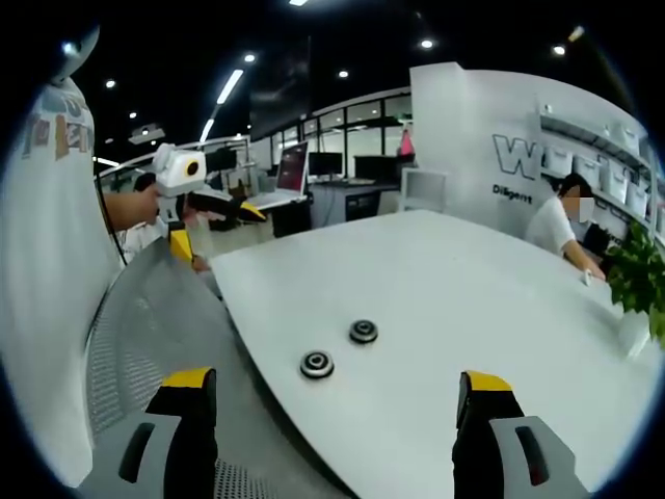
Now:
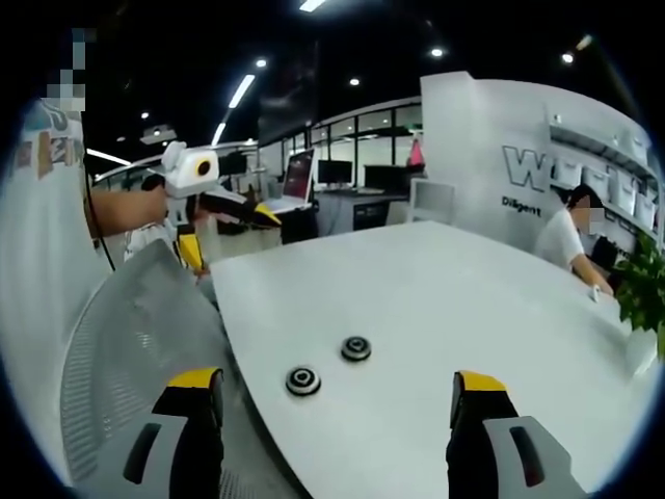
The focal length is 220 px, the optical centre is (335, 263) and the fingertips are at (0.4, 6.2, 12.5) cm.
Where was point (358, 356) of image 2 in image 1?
[366, 338]
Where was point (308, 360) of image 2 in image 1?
[319, 344]
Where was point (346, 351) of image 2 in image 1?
[354, 334]
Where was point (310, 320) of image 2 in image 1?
[316, 307]
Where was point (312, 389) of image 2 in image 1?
[326, 371]
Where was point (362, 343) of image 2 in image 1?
[369, 326]
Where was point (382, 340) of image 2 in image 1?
[387, 324]
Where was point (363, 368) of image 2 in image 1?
[371, 350]
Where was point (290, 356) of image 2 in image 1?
[301, 341]
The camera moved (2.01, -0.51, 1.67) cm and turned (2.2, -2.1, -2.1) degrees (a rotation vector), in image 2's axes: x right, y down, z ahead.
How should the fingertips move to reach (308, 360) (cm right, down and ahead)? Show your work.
In image 1: (319, 344)
Lens distortion: small
Without the rotation = (319, 344) rotated by (-2.2, 2.1, 2.1) degrees = (324, 353)
Parallax in x = 324 - 308 = 16 px
Pixels from centre = 324 - 335 = -11 px
Depth = (focal length * move right - pixels from centre * move ahead) / parallax = (220 * 2.01 - (-11) * 1.67) / 16 = (442.2 - (-18.37)) / 16 = 460.57 / 16 = 28.8 cm
Right of the camera ≈ -3.8 cm
Down from the camera ≈ 13.6 cm
Offset = (right, down, depth) - fingertips = (-3.8, 13.6, 28.8) - (0.4, 6.2, 12.5) = (-4.2, 7.4, 16.3) cm
Between the fingers? no
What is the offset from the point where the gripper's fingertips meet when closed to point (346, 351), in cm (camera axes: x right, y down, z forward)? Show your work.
In image 1: (354, 334)
Lens distortion: small
Without the rotation = (354, 334) rotated by (-2.2, 2.1, 2.1) degrees = (360, 345)
Parallax in x = 360 - 346 = 14 px
Pixels from centre = 360 - 335 = 25 px
Depth = (focal length * move right - pixels from centre * move ahead) / parallax = (220 * 2.01 - 25 * 1.67) / 14 = (442.2 - 41.75) / 14 = 400.45 / 14 = 28.6 cm
Right of the camera ≈ 1.5 cm
Down from the camera ≈ 12.1 cm
Offset = (right, down, depth) - fingertips = (1.5, 12.1, 28.6) - (0.4, 6.2, 12.5) = (1.1, 5.9, 16.1) cm
Between the fingers? no
